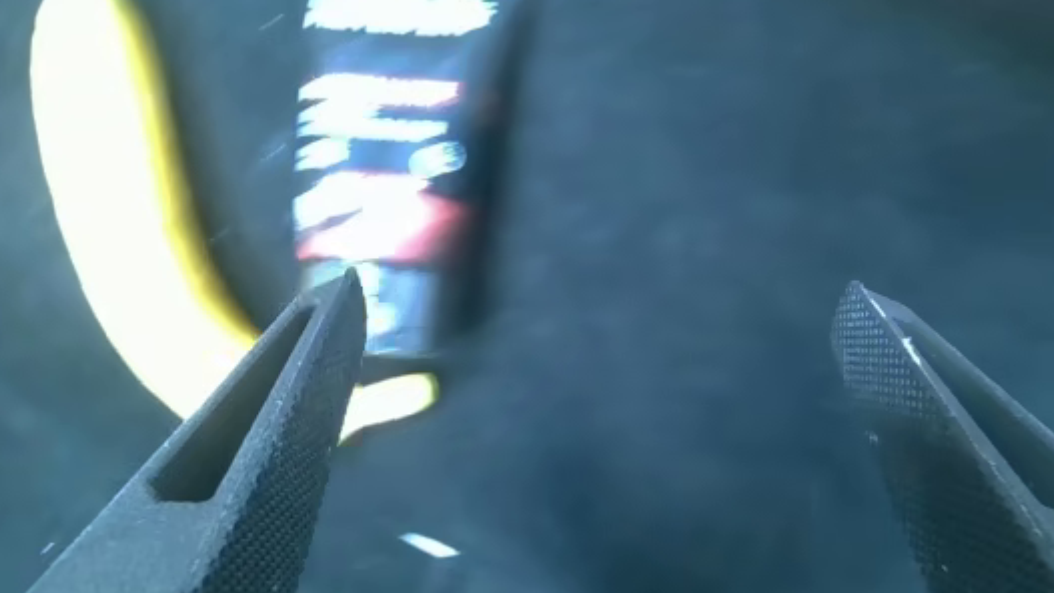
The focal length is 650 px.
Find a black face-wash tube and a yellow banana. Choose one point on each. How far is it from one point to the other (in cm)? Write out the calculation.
Black face-wash tube: pixel (409, 39), depth ≈ 20.1 cm
Yellow banana: pixel (175, 323), depth ≈ 22.5 cm
Difference in the image plane ≈ 12.3 cm
Depth difference = 22.5 - 20.1 = 2.4 cm
Straight-line distance = sqrt(difference in the image plane^2 + depth difference^2) = sqrt(12.3^2 + 2.4^2) = 12.5 cm
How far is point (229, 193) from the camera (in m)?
0.237
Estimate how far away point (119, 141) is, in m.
0.212
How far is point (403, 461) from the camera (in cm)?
25.8
